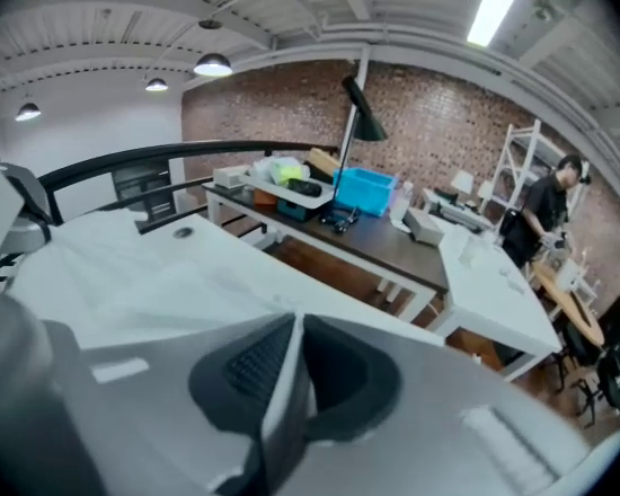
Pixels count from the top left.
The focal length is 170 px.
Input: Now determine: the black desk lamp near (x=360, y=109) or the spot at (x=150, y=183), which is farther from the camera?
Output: spot at (x=150, y=183)
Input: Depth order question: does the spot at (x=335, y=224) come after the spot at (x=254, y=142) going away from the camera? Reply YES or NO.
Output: NO
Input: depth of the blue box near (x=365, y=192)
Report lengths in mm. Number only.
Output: 762
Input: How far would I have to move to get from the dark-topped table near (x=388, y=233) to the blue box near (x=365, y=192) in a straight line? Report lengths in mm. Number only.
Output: 240
